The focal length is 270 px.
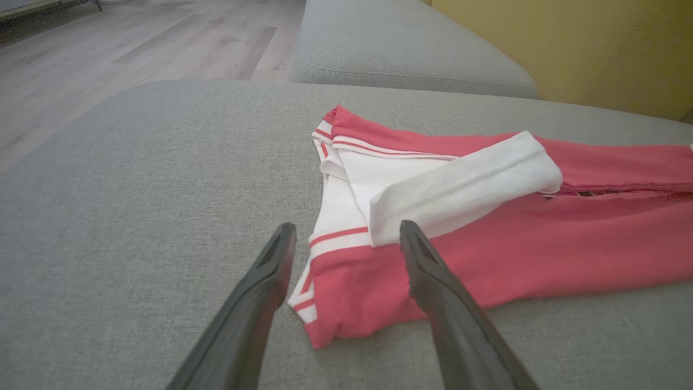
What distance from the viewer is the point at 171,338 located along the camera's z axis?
12.5cm

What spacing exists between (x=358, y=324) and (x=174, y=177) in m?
0.171

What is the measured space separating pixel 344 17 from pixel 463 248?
0.776 m

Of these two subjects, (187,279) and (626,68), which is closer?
(187,279)

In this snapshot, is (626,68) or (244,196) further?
(626,68)

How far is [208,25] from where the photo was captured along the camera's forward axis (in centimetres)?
188.1

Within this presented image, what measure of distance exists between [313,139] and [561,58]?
2.153ft

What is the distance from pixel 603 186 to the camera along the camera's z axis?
7.65 inches

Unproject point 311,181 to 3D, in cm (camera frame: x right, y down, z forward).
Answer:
(-2.6, -1.9, 20.1)

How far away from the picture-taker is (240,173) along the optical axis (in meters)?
0.204

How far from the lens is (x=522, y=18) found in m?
0.675

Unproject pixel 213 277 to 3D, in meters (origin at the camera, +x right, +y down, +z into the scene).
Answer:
(-0.073, 0.040, 0.146)

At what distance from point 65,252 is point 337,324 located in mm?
169

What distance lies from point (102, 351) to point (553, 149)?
32.8 cm

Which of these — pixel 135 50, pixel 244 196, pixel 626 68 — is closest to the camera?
pixel 244 196

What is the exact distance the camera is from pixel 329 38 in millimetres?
577

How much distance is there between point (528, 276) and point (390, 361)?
94 millimetres

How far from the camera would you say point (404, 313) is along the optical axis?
0.137 m

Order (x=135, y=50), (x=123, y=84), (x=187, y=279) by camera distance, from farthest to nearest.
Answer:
(x=135, y=50) > (x=123, y=84) > (x=187, y=279)

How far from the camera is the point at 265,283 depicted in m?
0.075

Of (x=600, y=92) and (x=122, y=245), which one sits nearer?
(x=122, y=245)

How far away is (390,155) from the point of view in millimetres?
203

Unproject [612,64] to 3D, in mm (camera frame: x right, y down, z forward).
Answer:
(511, -272, 477)
